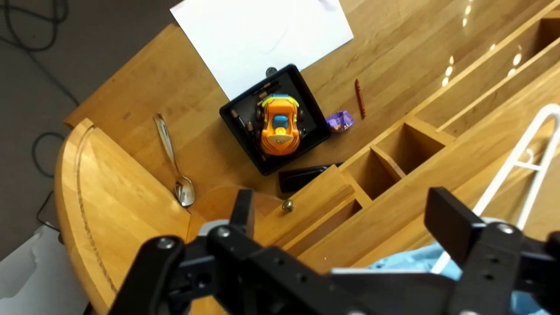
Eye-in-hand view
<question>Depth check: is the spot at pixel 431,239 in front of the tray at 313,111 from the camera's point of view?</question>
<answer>yes</answer>
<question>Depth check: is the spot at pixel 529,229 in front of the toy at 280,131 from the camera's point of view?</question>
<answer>yes</answer>
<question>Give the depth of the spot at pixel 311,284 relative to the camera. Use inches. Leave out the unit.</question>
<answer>3.2</answer>
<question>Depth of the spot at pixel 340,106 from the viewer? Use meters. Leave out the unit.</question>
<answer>0.699</answer>
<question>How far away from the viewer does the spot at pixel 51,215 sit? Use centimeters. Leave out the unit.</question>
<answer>145.2</answer>
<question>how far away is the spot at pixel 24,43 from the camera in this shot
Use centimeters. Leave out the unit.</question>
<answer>118.9</answer>
